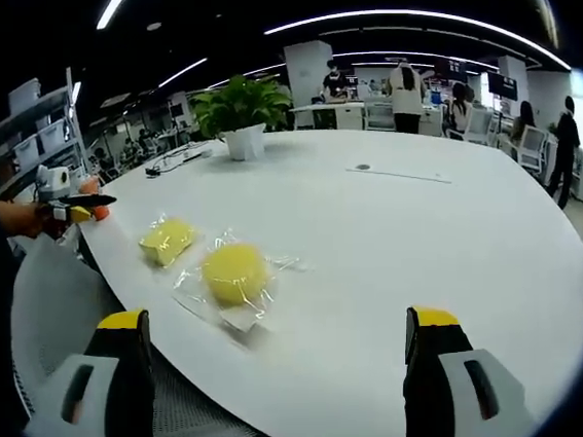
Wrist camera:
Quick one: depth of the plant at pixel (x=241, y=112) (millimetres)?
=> The camera is 674 mm from the plant at pixel (x=241, y=112).
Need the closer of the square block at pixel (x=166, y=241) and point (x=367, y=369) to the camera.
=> Point (x=367, y=369), it seems.
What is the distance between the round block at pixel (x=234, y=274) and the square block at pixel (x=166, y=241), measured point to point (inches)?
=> It comes to 6.9 in.
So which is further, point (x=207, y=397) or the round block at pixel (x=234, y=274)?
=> The farther one is the round block at pixel (x=234, y=274).
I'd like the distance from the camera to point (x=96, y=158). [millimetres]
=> About 3455 mm from the camera.
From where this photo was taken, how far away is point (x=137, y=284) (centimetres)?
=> Looks like 28.9 cm.
